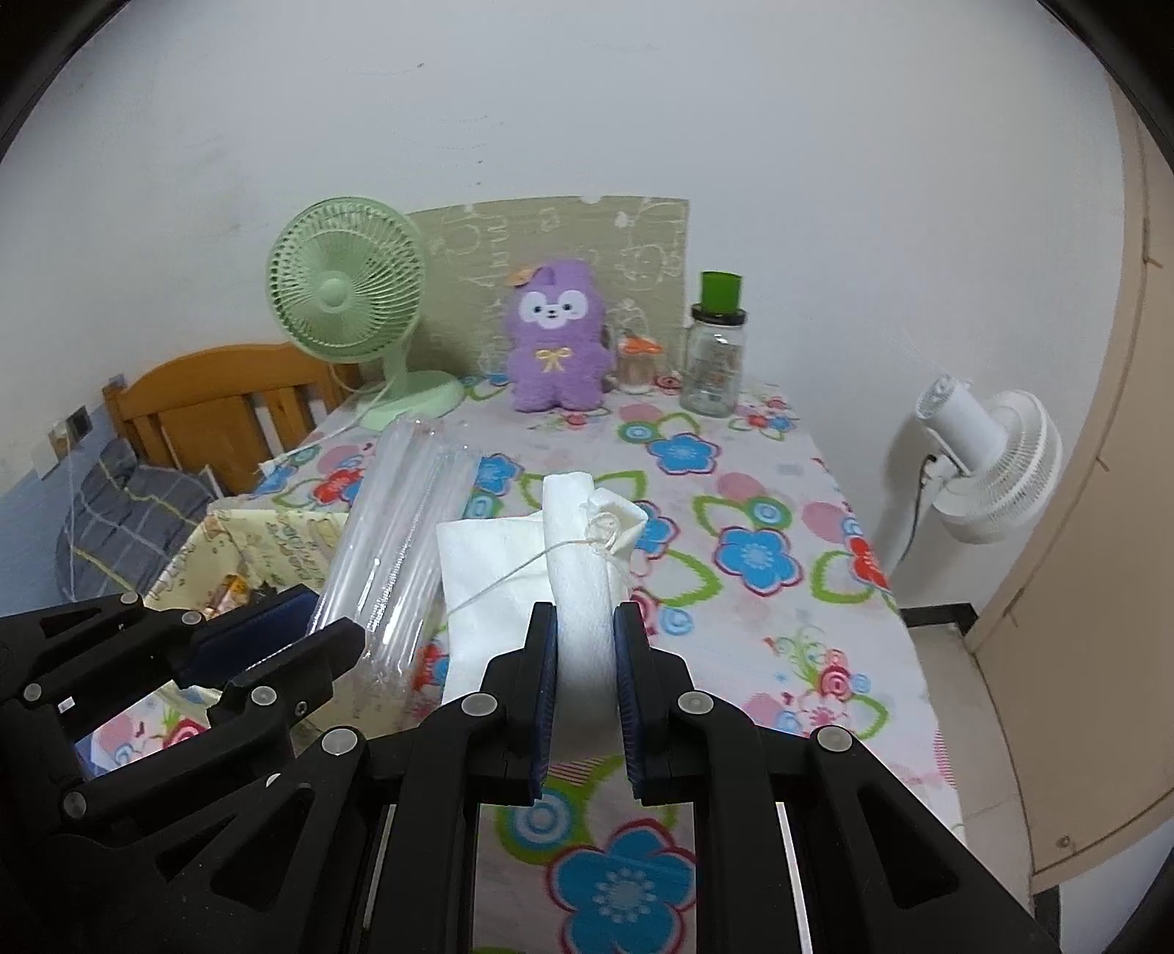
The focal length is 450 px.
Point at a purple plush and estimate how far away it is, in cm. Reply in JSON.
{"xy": [556, 365], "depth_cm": 56.8}
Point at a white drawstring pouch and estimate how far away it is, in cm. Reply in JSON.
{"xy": [564, 555], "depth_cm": 13.1}
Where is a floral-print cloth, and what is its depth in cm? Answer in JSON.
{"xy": [760, 581], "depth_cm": 35.3}
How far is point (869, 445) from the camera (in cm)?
73.7
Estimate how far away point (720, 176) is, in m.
0.500
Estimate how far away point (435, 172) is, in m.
0.518
